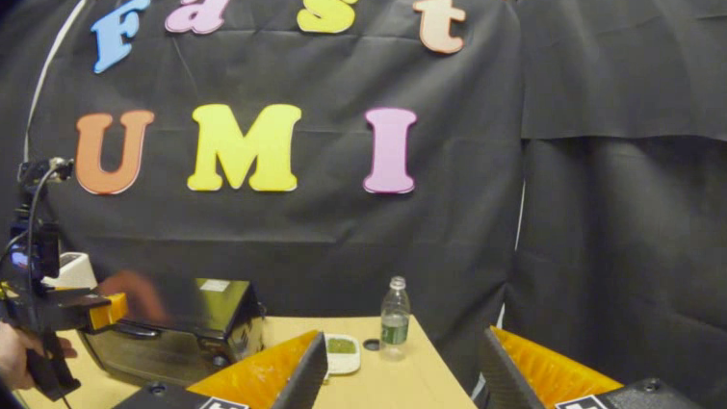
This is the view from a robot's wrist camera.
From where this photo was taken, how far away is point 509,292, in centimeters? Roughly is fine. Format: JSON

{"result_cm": 95}

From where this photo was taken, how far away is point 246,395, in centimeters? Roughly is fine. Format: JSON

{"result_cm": 8}

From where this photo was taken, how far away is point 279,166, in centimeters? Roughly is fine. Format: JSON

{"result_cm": 92}

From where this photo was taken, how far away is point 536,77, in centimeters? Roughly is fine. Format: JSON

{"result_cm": 87}

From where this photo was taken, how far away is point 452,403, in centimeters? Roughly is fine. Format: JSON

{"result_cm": 43}

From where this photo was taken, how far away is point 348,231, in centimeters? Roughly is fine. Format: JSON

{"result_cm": 95}

